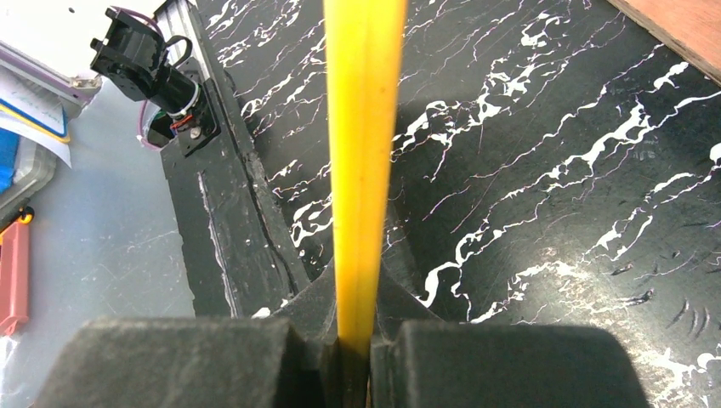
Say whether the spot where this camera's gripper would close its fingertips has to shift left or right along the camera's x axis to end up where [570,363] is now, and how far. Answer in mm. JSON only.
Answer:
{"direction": "right", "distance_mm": 26}

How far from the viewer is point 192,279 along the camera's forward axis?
0.449m

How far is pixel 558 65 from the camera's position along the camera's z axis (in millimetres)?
337

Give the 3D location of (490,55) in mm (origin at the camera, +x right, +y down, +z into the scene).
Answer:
(131, -155, 373)

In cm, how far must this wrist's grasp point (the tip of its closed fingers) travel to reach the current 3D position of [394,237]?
20.7

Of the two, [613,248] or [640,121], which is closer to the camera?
[613,248]

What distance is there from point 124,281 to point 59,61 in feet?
1.750

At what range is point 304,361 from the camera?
0.047m

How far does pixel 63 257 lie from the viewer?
59.9 cm

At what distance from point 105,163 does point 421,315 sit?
0.733 m

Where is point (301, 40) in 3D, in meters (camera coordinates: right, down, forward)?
(-0.084, -0.235, 0.516)

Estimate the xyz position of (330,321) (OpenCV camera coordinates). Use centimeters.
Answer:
(-0.7, 2.4, 7.9)

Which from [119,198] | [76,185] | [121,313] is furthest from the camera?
[76,185]

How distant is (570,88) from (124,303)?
58.1 cm

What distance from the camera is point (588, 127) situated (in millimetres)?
307

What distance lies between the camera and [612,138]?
11.65 inches

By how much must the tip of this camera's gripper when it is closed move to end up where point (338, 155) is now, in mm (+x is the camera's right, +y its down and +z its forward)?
(5, -25, -95)

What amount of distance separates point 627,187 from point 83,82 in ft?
3.122

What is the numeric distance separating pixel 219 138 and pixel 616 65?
1.536 ft

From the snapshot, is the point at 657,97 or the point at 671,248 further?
the point at 657,97

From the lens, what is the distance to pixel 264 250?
16.40 inches

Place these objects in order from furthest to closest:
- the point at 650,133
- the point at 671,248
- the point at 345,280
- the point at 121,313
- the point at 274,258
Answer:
1. the point at 121,313
2. the point at 274,258
3. the point at 650,133
4. the point at 671,248
5. the point at 345,280

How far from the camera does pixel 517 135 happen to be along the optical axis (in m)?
0.332

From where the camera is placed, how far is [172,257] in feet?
1.571

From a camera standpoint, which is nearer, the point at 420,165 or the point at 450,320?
the point at 450,320

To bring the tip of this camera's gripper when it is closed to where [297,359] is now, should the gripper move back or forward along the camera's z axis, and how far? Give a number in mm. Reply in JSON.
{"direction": "back", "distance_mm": 106}

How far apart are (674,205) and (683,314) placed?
0.253 ft
